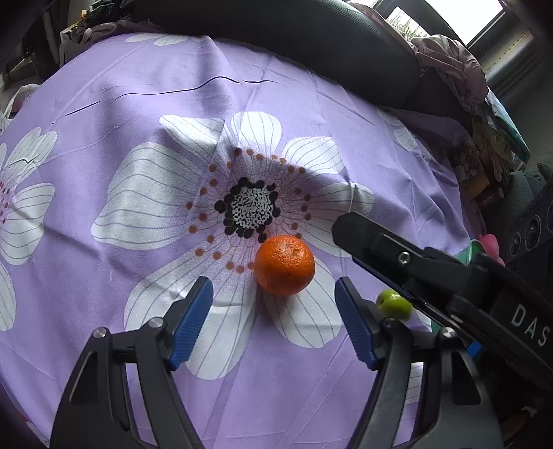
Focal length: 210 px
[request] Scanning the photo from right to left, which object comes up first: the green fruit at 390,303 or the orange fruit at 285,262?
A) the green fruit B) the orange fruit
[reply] A
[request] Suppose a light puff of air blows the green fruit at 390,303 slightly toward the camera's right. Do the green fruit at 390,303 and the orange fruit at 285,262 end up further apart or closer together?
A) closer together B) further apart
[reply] B
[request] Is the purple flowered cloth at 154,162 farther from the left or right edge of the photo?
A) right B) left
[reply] A
